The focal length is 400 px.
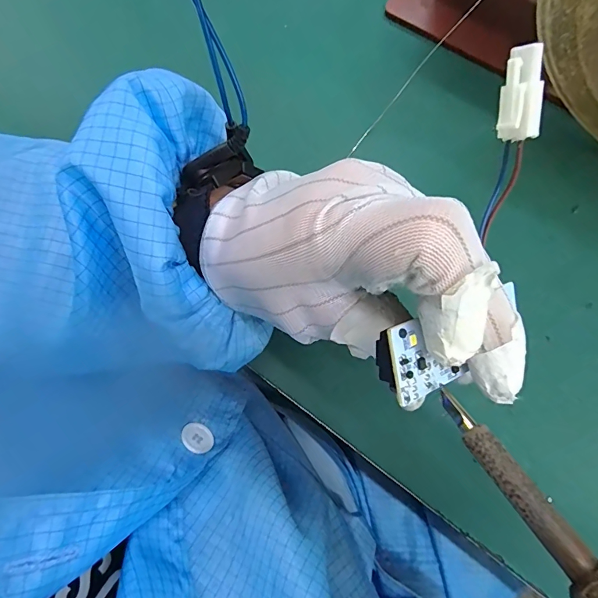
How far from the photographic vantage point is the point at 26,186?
0.631 feet

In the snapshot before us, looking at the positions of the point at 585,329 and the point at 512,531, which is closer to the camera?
the point at 512,531

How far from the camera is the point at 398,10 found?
0.858 ft

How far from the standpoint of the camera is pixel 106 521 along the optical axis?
0.154 metres

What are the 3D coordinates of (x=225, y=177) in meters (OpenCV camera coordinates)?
(-0.031, -0.052, 0.170)

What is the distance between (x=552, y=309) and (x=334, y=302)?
166 millimetres

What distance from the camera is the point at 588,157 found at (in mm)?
243

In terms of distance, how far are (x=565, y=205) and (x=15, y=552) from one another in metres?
0.305

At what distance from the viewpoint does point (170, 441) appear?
0.729 feet

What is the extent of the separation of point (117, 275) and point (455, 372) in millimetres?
142

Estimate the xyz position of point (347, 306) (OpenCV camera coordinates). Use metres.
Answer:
(0.017, 0.003, 0.137)

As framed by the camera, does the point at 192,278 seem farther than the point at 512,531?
No

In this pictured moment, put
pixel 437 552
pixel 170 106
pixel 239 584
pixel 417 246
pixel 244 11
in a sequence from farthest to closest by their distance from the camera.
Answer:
pixel 437 552 → pixel 244 11 → pixel 239 584 → pixel 170 106 → pixel 417 246

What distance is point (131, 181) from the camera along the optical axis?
0.138 metres

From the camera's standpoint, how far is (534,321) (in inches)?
9.11

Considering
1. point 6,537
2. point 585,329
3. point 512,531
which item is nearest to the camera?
point 6,537

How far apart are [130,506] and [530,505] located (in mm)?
144

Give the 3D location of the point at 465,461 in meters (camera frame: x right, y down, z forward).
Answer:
(0.091, 0.089, 0.219)

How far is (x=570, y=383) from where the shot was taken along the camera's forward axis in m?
0.225

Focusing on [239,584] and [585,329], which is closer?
[239,584]

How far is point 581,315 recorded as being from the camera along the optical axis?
23.0 centimetres

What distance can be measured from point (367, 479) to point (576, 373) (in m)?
0.202
